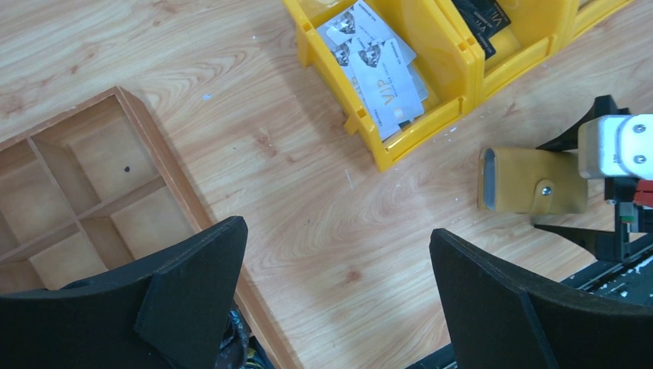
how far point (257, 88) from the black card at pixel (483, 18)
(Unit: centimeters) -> Around 26.0 cm
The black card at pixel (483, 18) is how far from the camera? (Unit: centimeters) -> Around 36.5 cm
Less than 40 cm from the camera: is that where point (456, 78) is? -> Yes
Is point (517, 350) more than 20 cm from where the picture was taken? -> No
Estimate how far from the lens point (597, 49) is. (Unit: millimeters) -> Around 395 mm
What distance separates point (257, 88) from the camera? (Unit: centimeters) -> Around 36.2 cm
